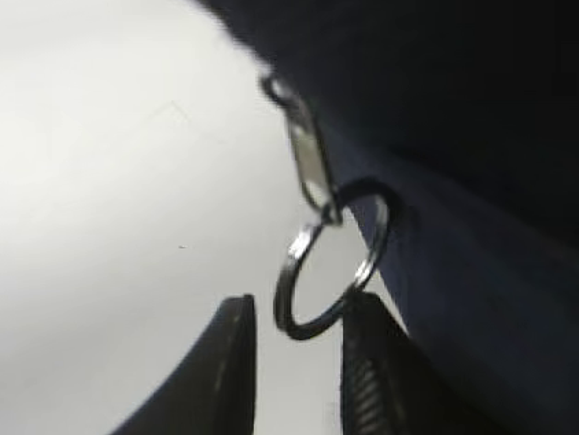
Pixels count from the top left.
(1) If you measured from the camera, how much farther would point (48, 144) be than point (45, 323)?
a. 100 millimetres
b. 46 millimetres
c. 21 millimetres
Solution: b. 46 millimetres
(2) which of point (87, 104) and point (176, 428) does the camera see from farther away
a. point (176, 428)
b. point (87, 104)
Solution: b. point (87, 104)
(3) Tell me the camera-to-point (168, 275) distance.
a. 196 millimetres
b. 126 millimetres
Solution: a. 196 millimetres
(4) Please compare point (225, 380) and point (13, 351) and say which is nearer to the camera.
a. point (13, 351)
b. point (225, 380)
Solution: b. point (225, 380)
